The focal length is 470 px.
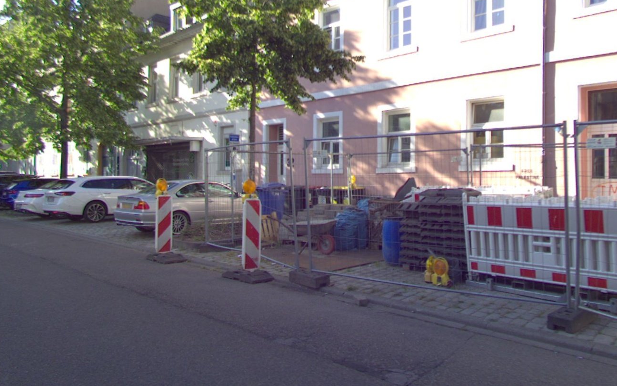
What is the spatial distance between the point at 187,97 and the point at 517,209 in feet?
66.3

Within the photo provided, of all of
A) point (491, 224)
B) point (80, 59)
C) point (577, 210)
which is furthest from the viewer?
point (80, 59)

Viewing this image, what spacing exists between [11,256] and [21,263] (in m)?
1.12

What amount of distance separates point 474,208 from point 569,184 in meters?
6.15

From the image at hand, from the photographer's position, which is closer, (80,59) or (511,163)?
(511,163)

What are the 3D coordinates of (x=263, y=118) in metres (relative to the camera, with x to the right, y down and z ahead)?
(-1.77, -2.89, 19.21)

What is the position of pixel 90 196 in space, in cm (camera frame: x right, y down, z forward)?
(-692, 6, 1603)

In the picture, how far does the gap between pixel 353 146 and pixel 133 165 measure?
56.6 ft

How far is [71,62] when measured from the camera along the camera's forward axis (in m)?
21.0

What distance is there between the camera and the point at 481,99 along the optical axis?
12.4 m

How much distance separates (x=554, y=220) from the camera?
5297 millimetres

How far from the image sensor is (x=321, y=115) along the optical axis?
1670cm

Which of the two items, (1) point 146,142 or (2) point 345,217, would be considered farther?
(1) point 146,142

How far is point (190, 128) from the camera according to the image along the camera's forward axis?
23.2 m

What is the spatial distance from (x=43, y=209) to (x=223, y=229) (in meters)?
8.05

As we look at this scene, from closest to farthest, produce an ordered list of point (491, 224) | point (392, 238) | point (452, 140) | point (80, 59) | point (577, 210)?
point (577, 210), point (491, 224), point (392, 238), point (452, 140), point (80, 59)

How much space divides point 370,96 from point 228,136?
6.62 m

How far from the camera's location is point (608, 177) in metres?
10.7

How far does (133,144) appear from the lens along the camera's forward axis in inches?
952

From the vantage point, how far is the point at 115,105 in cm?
2137

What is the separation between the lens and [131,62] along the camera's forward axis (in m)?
22.4

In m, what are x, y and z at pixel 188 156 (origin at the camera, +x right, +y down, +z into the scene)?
(-6.04, -1.84, 24.88)

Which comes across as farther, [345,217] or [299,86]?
[299,86]
